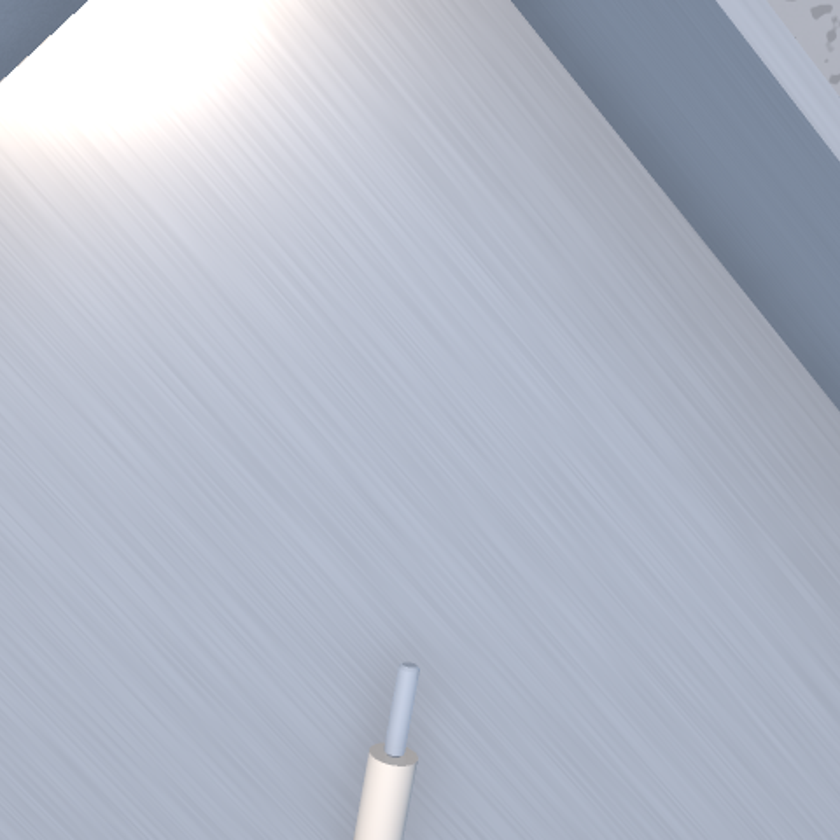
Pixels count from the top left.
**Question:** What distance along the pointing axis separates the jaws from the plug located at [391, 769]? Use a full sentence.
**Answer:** The plug located at [391, 769] lies ahead of the gripper tips, along the gripper axis, by 10.0 centimetres.

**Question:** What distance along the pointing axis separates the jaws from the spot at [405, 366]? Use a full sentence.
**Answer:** The spot at [405, 366] lies ahead of the gripper tips, along the gripper axis, by 10.9 centimetres.

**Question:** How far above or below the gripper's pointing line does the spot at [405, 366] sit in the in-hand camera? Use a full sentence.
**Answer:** In the eye-in-hand camera, the up/down gap between the gripper's aim and the spot at [405, 366] is 2.6 centimetres up.

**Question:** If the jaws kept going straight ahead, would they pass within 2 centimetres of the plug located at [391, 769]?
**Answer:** No

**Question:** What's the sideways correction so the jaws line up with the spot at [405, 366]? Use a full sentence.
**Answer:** The left-right offset of the spot at [405, 366] with respect to the end effector is 0.9 centimetres right.

